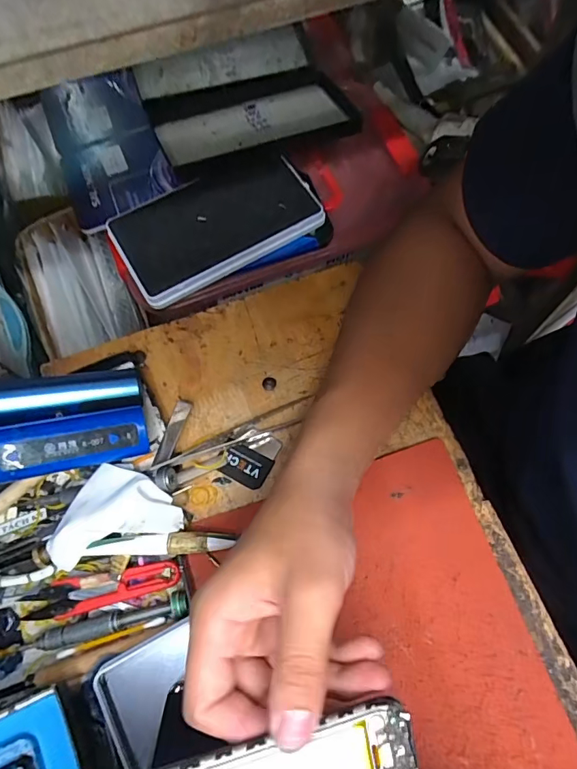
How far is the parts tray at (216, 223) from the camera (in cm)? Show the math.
Endpoints: (128, 272), (308, 179)
Actual size ≈ 18.9 cm
Size in pixels = sqrt((308 - 128)^2 + (272 - 179)^2) = 203 px
Focal length ≈ 460 px
Depth = focal length * actual size / size in pixels = 460 * 18.9 / 203 = 42.8 cm
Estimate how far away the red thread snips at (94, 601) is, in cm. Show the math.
Endpoints: (25, 614), (180, 578)
Actual size ≈ 10.7 cm
Size in pixels = sqrt((180 - 25)^2 + (614 - 578)^2) = 159 px
Depth = focal length * actual size / size in pixels = 460 * 10.7 / 159 = 31.0 cm
